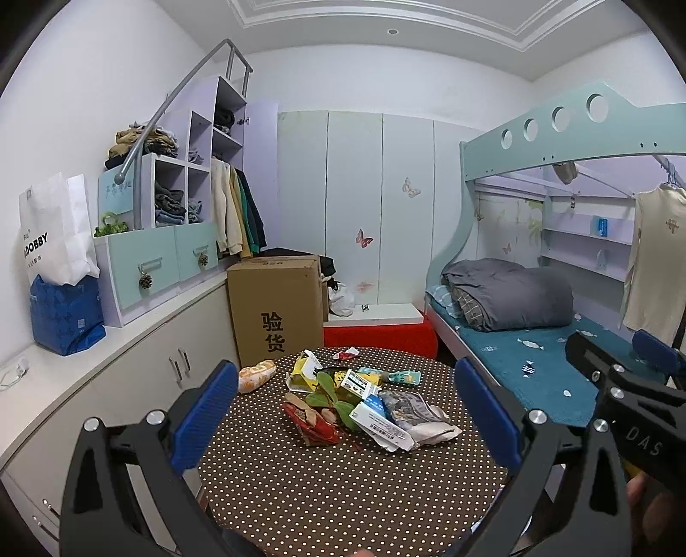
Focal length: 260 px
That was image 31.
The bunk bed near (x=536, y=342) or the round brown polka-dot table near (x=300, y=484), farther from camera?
the bunk bed
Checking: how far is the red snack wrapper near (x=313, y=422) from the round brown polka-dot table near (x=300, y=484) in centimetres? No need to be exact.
10 centimetres
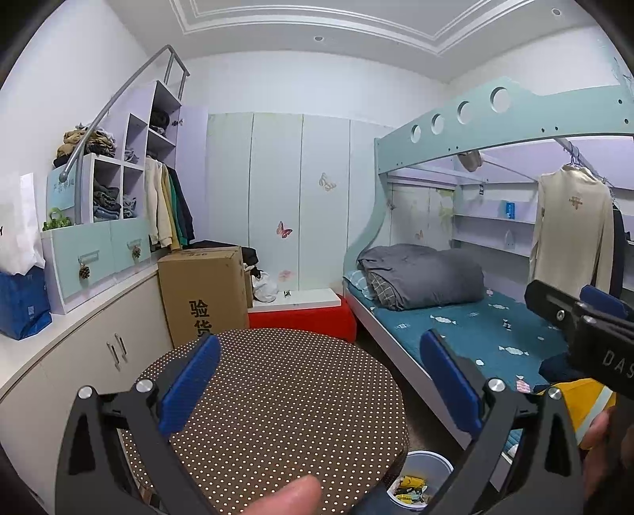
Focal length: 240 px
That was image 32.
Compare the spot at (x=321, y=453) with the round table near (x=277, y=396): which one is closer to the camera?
the spot at (x=321, y=453)
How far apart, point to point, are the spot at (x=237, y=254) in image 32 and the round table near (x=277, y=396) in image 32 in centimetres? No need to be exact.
101 centimetres
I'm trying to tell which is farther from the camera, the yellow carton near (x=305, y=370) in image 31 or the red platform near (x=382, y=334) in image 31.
the red platform
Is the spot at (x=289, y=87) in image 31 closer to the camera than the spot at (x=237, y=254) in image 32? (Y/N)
N
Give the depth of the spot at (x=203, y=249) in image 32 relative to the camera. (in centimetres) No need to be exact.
137 centimetres
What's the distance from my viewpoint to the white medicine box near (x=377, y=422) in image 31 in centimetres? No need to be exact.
35 centimetres
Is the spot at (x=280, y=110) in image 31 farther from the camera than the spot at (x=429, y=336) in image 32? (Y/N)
Y
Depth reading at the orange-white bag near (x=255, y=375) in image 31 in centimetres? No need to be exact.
50 centimetres
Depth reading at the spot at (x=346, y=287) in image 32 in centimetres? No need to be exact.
199 centimetres
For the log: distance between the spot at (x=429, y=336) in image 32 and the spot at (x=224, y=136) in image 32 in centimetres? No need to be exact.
201 centimetres
